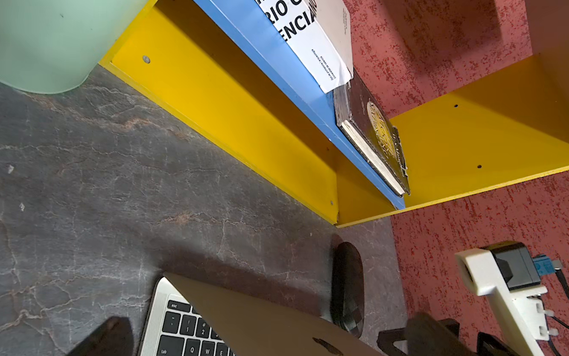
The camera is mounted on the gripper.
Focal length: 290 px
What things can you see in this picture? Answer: There is a laptop, a yellow and blue shelf with books, a pale green object, a small black rounded object, and some plugs and cables by a red wall.
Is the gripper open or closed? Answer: It looks open.
In three-dimensional space, how far apart are the spot at pixel <256, 281> and the black mouse near <347, 286>? Answer: 20.6 cm
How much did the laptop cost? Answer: I can't tell the laptop's price from a photo.
closer to camera: the spot at pixel <303, 9> or the spot at pixel <437, 8>? Answer: The spot at pixel <303, 9>
